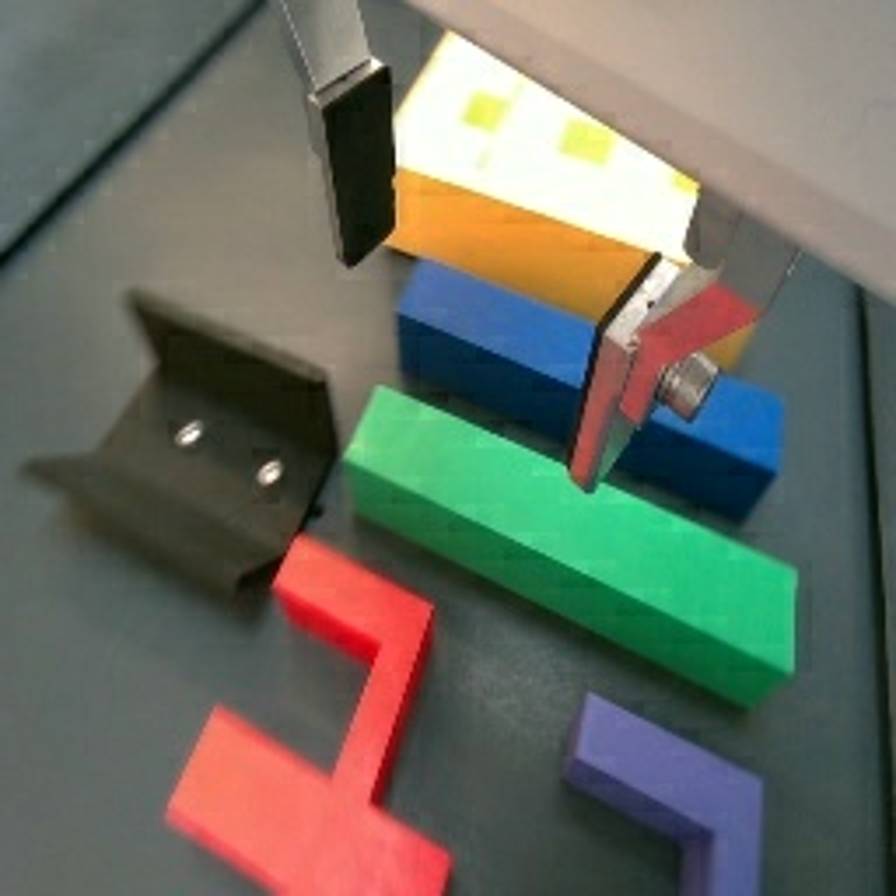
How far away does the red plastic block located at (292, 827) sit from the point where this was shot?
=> Approximately 192 mm.
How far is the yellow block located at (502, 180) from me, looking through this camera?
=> Approximately 320 mm.
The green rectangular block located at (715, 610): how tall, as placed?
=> Approximately 37 mm.
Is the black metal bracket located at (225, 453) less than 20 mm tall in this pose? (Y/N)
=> N.
